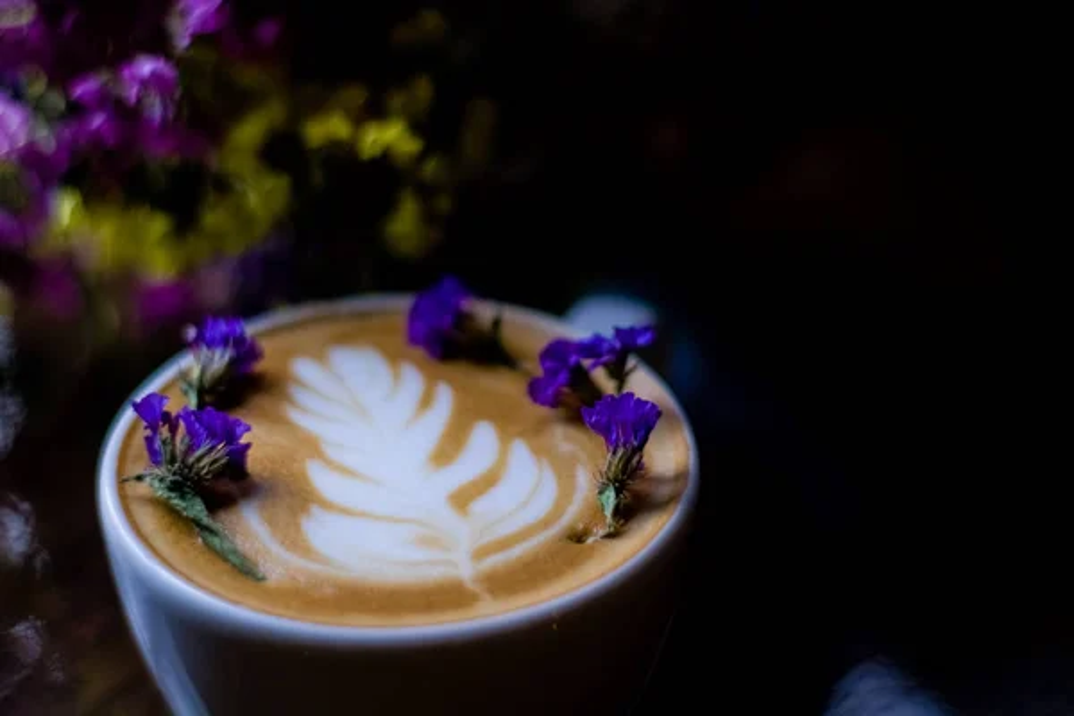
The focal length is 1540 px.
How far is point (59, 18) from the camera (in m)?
0.319
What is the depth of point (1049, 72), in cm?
33.8
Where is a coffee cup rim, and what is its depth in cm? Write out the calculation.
Location: (366, 636)
Endpoints: (102, 507), (688, 518)
Apparent size = √((688 - 102)² + (518 - 507)²) = 586 px
Physical size ≈ 9.3 cm
Distance from the camera = focal length · physical size / apparent size = 1540 · 9.3 / 586 = 24.4 cm
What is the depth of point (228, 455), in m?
0.272
